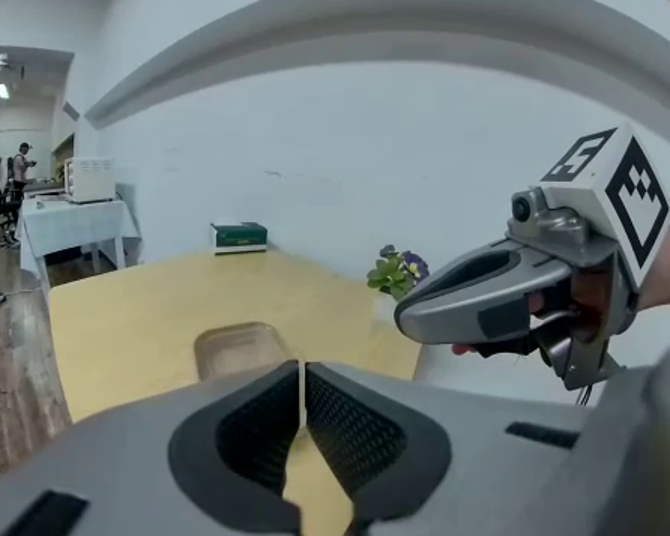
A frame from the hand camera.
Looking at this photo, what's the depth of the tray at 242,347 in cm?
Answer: 30.1 cm
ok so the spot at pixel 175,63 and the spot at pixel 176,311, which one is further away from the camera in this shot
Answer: the spot at pixel 175,63
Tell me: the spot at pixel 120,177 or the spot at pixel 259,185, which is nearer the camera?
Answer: the spot at pixel 259,185
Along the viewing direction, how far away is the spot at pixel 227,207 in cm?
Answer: 77.6 cm
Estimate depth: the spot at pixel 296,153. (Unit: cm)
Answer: 61.8 cm
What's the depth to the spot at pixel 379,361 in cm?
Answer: 34.6 cm
